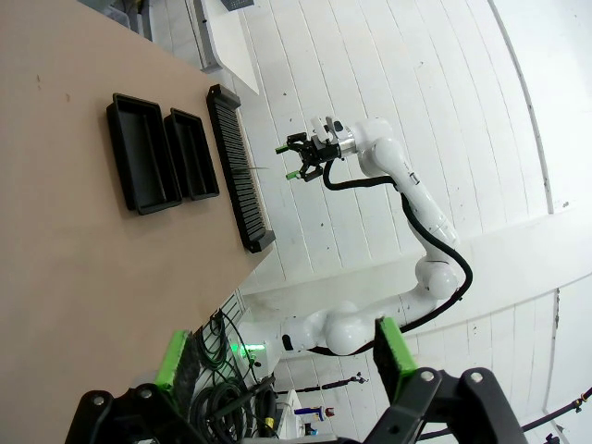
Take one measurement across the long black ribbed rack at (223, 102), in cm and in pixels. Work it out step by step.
Real span ≈ 47.8 cm
Edges: (218, 84), (261, 250)
Span in the image = √((261 − 218)² + (250 − 84)²) = 171 px
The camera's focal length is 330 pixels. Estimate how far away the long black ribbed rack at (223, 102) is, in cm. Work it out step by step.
Depth = focal length × real span ÷ span in the image = 330 × 47.8 ÷ 171 = 92.2 cm
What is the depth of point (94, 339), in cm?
32.9
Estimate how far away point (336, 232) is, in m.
2.060
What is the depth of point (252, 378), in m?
0.996
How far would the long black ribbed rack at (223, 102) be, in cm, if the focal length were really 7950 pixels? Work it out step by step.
Depth = focal length × real span ÷ span in the image = 7950 × 47.8 ÷ 171 = 2222.3 cm
